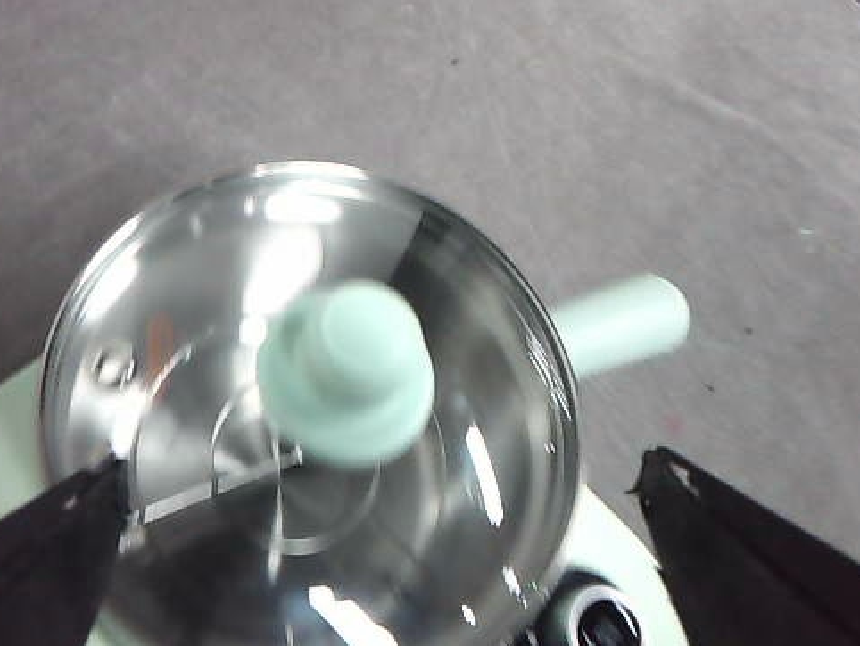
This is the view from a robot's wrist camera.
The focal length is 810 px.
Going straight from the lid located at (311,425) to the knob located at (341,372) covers 2 cm.
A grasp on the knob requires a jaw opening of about 5 cm.
